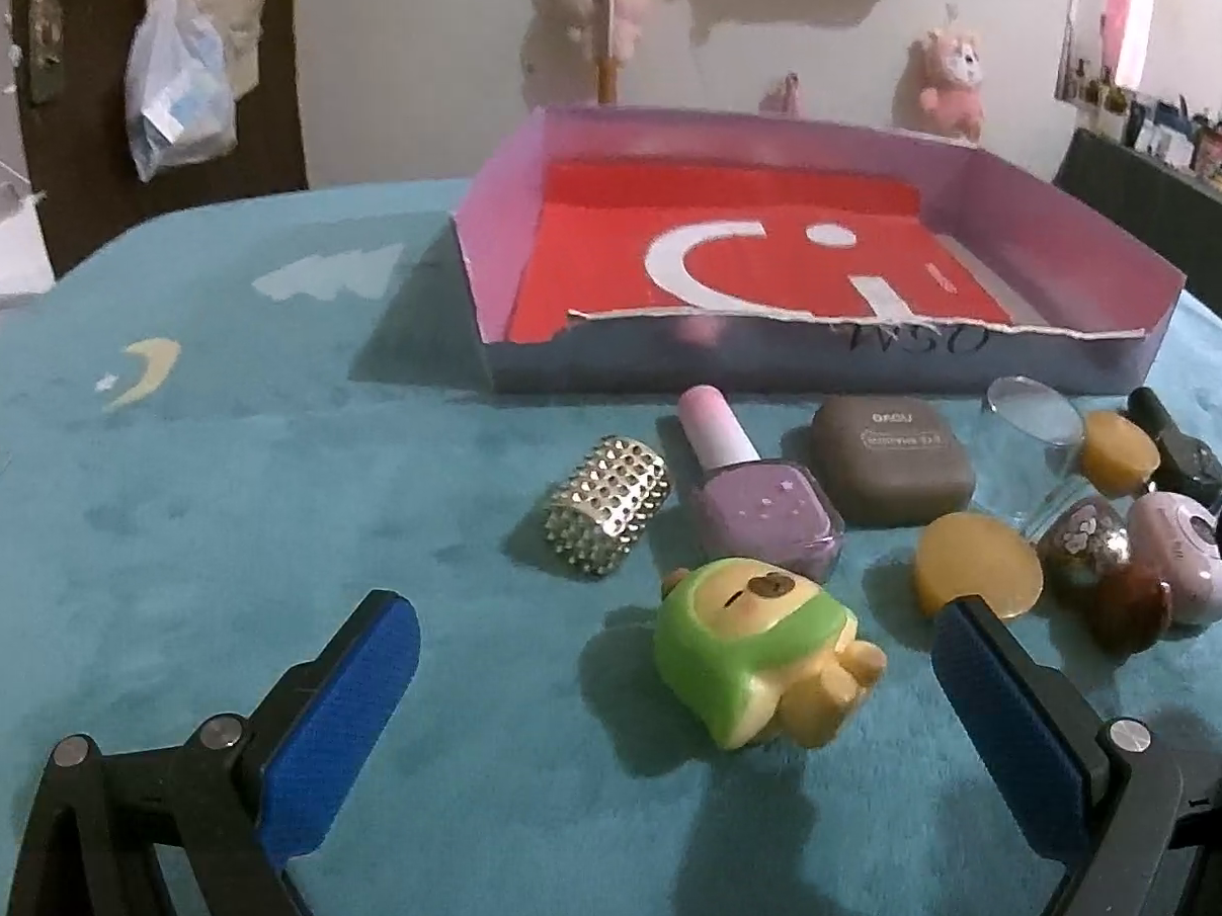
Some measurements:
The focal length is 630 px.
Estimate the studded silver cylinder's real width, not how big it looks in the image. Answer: 0.9 in
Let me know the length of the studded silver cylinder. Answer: 1.5 in
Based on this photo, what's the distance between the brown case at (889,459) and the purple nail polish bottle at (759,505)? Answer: 1.9 in
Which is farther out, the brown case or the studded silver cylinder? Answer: the brown case
